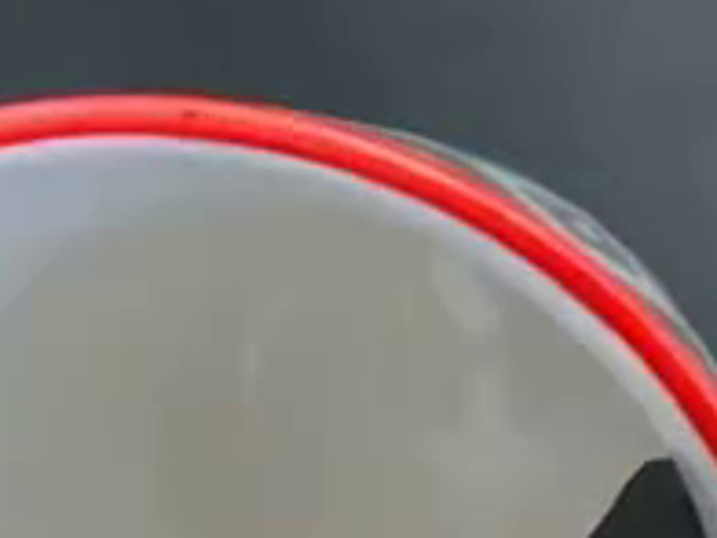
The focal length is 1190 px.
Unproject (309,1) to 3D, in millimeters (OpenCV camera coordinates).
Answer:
(-10, -63, 292)

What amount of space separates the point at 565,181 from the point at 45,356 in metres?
0.18

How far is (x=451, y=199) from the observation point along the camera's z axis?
7.6 centimetres

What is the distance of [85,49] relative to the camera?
30.3cm

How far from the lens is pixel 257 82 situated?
293mm

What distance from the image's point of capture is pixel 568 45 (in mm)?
277

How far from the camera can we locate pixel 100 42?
302 millimetres

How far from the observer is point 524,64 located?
279 mm

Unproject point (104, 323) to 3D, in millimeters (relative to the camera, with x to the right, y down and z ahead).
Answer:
(-22, 5, 116)

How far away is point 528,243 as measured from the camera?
0.244ft

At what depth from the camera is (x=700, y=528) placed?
0.08 m

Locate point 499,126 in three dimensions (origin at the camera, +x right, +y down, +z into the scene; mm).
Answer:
(34, -34, 279)

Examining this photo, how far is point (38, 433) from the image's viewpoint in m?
0.12
